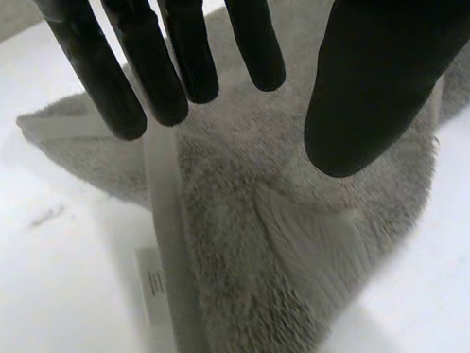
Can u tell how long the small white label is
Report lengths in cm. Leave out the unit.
4.6

